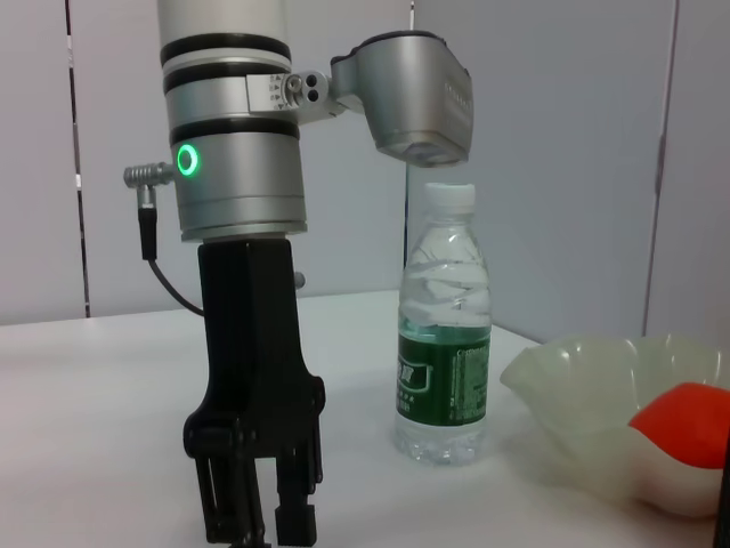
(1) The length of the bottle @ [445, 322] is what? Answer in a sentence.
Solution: Based on the photo, the length of the bottle @ [445, 322] is estimated at 17.6 centimetres.
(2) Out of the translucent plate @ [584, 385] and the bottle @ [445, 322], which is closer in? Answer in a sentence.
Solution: Of the translucent plate @ [584, 385] and the bottle @ [445, 322], the shallower in depth is the bottle.
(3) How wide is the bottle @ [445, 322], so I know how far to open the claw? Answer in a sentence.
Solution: For the bottle @ [445, 322], the width is 5.7 centimetres.
